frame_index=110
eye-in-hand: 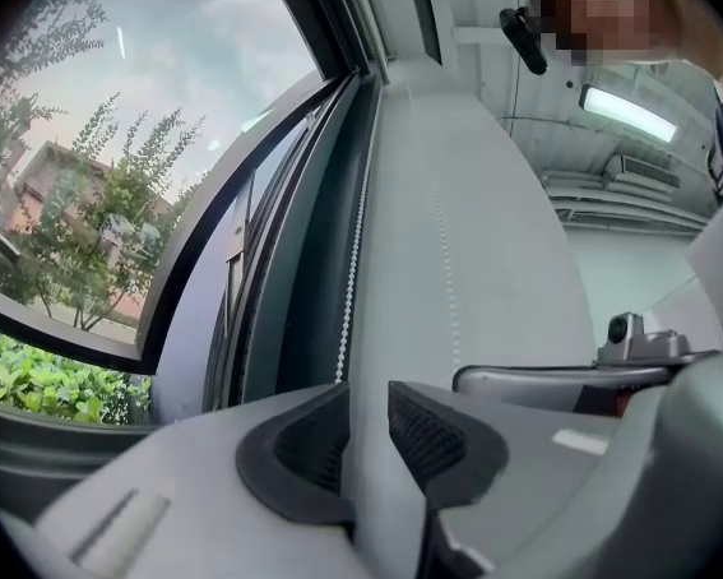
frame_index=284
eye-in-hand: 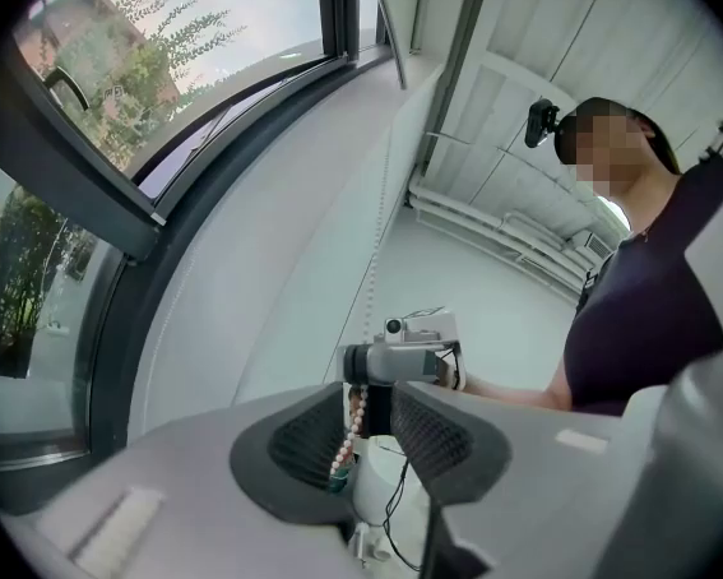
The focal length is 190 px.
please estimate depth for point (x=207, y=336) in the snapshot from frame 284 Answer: It's about 24.9 cm away.
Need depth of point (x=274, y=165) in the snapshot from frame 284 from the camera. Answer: It's about 34.3 cm away.
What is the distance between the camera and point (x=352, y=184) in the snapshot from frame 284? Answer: It's 34.8 cm away.
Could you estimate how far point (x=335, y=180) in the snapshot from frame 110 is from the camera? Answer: The depth is 22.6 cm.
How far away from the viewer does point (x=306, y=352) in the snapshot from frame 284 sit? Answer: Somewhere near 52.5 cm.
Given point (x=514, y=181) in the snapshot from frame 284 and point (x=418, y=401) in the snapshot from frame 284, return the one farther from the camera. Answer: Looks like point (x=514, y=181) in the snapshot from frame 284.
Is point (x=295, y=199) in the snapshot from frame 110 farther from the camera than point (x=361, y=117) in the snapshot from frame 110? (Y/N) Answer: N
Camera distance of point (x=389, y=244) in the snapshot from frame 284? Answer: Somewhere near 202.5 cm.
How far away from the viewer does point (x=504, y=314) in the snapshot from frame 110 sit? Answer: Point (x=504, y=314) in the snapshot from frame 110 sits about 14.1 cm away.
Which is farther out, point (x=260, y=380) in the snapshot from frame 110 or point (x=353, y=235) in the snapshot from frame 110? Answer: Point (x=353, y=235) in the snapshot from frame 110 is further away.
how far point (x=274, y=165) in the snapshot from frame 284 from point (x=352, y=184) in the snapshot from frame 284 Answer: 17.1 cm or so.
